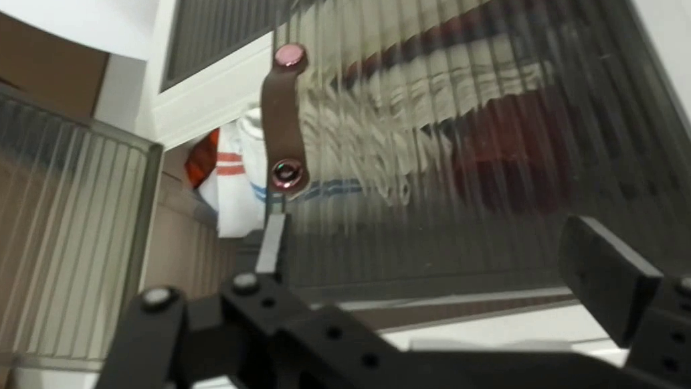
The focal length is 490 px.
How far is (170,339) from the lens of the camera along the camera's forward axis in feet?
0.31

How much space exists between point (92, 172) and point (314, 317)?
41.2 cm

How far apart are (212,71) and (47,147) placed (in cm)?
16.0

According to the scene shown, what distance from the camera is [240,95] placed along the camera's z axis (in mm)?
419

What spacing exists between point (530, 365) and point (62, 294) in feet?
1.40

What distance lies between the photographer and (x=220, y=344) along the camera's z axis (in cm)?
11.2

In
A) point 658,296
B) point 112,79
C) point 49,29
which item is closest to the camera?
point 658,296

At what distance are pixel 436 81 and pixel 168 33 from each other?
0.34m

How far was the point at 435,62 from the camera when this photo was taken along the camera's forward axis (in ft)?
1.15

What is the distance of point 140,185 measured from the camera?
45.9 centimetres

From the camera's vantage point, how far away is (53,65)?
130.8 centimetres

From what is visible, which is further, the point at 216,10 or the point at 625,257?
the point at 216,10

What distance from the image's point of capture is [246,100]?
414 millimetres

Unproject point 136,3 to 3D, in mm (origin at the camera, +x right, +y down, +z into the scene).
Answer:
(-313, -285, 718)

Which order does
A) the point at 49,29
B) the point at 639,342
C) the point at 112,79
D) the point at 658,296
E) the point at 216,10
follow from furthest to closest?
1. the point at 112,79
2. the point at 49,29
3. the point at 216,10
4. the point at 658,296
5. the point at 639,342

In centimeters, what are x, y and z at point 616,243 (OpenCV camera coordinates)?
(7.5, 1.4, 13.9)

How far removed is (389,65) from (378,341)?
299 millimetres

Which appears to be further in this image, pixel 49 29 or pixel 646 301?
pixel 49 29

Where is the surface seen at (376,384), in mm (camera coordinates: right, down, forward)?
(5, 31, 81)

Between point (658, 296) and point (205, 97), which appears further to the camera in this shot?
point (205, 97)

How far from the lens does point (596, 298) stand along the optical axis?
144 mm

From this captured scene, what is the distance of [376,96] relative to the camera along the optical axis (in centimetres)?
36.8

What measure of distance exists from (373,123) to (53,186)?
28.7cm
